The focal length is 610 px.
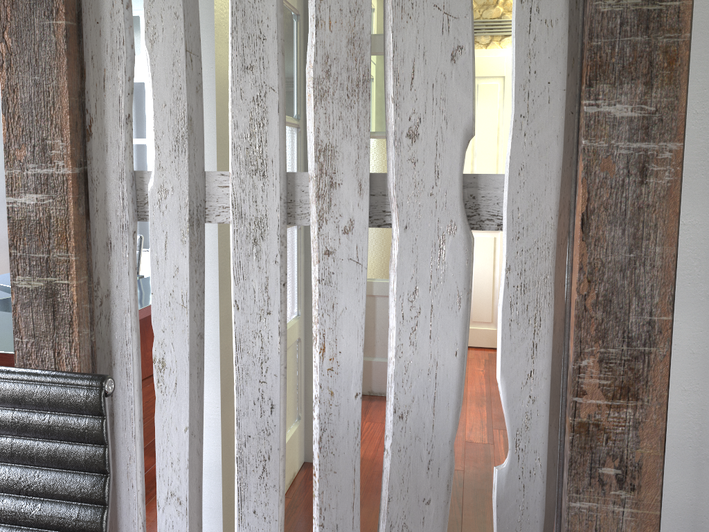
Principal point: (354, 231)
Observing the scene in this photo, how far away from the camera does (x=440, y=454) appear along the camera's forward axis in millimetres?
1341

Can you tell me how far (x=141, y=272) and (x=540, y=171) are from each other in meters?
4.32

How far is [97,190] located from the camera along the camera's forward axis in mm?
1434

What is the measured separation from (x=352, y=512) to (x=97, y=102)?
1.11 m

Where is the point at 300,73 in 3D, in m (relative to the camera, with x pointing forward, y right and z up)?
(2.70, -0.24, 0.70)

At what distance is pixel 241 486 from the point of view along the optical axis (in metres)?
1.44

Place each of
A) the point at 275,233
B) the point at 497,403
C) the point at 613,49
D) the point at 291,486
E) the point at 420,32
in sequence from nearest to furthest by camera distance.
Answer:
the point at 613,49 → the point at 420,32 → the point at 275,233 → the point at 291,486 → the point at 497,403

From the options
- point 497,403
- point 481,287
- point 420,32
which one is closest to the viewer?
point 420,32

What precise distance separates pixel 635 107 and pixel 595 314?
40 cm

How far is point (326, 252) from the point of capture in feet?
4.41

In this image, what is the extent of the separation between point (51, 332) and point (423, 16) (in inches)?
43.8

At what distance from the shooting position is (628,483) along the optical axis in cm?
123

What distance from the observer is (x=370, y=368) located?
3781 millimetres

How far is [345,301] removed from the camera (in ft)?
4.42

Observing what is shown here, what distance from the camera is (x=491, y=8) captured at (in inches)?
179

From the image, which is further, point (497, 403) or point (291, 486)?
point (497, 403)

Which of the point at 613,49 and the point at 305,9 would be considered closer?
the point at 613,49

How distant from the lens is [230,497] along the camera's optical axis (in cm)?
181

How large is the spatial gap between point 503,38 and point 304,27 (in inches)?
91.4

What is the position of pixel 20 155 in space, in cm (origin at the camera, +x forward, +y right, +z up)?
(142, -77, 18)

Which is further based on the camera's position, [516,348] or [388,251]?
[388,251]

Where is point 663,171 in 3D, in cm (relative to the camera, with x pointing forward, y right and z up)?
(116, 58, 11)

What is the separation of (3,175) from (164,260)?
420 centimetres
